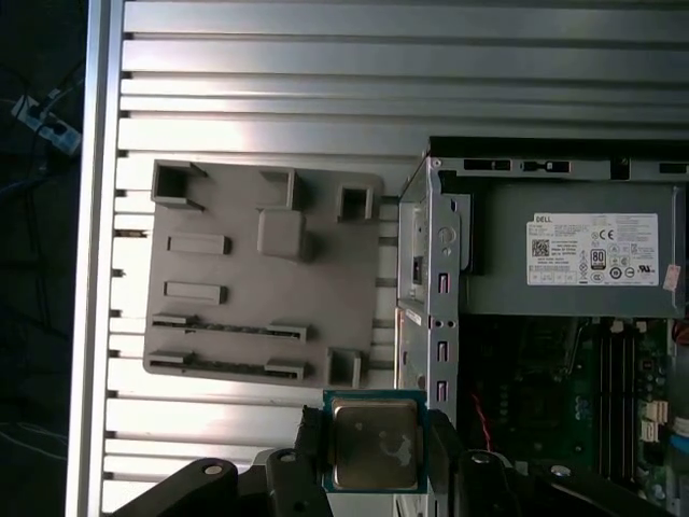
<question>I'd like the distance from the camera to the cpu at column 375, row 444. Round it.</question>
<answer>Roughly 15 centimetres from the viewpoint.</answer>
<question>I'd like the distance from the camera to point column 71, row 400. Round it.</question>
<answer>Roughly 41 centimetres from the viewpoint.</answer>
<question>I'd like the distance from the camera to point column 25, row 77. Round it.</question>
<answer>Roughly 124 centimetres from the viewpoint.</answer>
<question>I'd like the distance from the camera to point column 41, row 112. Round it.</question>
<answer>Roughly 123 centimetres from the viewpoint.</answer>
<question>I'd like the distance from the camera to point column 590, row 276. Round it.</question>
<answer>Roughly 25 centimetres from the viewpoint.</answer>
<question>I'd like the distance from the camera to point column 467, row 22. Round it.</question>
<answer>Roughly 41 centimetres from the viewpoint.</answer>
